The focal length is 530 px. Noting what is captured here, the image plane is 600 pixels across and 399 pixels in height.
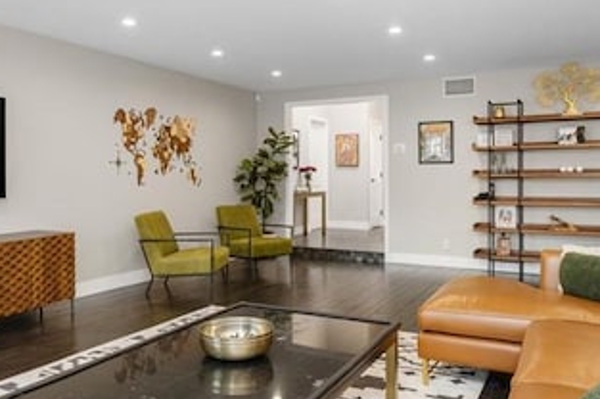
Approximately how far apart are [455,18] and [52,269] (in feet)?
13.1

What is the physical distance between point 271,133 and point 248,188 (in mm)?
923

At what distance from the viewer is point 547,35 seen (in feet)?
16.2

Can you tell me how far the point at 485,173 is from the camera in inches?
263

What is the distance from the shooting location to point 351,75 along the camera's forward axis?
6888mm

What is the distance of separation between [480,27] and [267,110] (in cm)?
403

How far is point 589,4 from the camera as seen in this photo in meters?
4.07

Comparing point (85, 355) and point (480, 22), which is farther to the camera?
point (480, 22)

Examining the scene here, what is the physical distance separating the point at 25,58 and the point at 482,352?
4.38 metres

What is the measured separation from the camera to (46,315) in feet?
15.1

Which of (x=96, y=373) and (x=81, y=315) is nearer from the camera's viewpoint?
(x=96, y=373)

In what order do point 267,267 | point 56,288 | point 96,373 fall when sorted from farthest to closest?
point 267,267, point 56,288, point 96,373

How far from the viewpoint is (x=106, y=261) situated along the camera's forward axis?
5523 mm

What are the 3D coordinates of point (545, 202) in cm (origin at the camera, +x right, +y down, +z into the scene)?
(286, 2, 631)

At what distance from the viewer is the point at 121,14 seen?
164 inches

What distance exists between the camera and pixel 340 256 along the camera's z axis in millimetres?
7581

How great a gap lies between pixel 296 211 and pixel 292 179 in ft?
2.56

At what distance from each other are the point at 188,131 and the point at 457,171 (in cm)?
350

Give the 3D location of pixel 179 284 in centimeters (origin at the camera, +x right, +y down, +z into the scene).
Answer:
(-136, 94, 596)

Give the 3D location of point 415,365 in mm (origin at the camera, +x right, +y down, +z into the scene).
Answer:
(714, 1028, 3405)

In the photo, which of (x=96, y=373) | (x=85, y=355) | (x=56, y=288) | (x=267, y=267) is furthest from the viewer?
(x=267, y=267)

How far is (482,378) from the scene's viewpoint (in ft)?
10.5

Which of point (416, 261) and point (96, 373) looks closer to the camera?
point (96, 373)
